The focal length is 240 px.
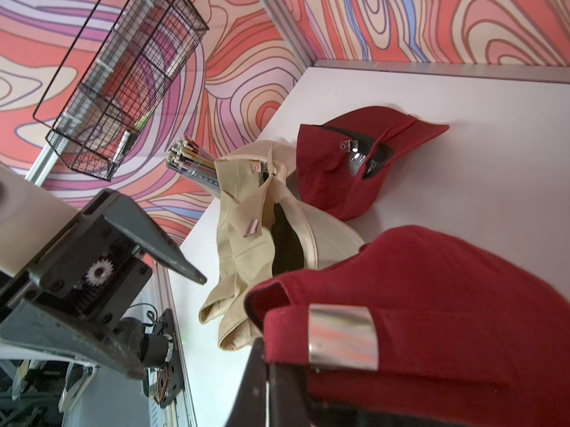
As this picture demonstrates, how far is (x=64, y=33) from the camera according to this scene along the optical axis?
45.0cm

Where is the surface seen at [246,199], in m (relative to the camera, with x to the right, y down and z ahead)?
(-0.053, -0.018, 0.322)

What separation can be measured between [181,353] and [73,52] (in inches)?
25.18

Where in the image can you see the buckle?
[342,336]

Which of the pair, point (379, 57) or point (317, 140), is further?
point (379, 57)

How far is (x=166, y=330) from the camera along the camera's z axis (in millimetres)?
566

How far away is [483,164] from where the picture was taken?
1.065ft

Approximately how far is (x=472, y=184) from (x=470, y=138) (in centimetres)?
7.0

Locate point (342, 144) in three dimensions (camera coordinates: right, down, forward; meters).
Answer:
(0.097, -0.111, 0.417)

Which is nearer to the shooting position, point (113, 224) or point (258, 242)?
point (113, 224)

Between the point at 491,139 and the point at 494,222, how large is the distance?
112 mm

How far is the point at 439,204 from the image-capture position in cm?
33.6

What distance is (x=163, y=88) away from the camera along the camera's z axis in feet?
1.560

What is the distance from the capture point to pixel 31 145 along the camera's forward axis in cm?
49.6

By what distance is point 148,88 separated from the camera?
1.742 feet

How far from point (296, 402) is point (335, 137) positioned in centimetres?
40.1

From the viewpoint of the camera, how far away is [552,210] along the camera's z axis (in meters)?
0.268

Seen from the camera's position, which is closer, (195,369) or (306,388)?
(306,388)
